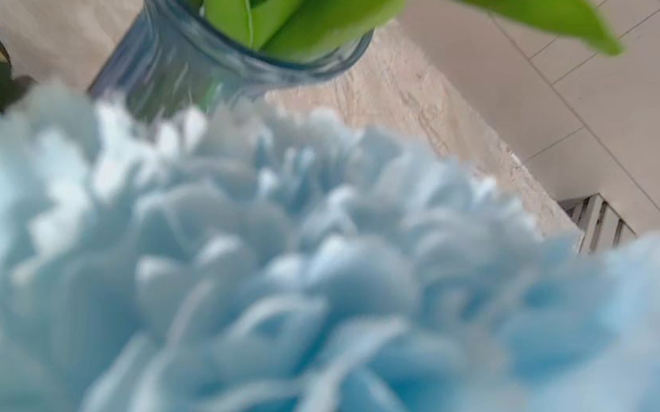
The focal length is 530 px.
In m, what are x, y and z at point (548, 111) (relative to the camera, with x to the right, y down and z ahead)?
(0.238, -0.097, 0.617)

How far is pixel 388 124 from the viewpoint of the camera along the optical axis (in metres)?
0.52

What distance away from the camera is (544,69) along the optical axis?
0.59 metres

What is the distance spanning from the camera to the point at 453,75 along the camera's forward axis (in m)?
0.64

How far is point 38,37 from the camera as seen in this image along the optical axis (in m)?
0.35

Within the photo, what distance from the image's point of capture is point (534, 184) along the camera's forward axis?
61.5 centimetres

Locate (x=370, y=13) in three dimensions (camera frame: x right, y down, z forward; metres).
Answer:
(0.011, -0.054, 0.164)

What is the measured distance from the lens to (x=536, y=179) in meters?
0.68

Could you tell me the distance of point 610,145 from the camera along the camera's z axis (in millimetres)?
611

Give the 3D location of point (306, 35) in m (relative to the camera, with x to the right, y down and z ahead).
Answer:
(-0.009, -0.053, 0.178)

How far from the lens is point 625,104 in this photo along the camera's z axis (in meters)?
0.58

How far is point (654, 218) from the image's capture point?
643 millimetres
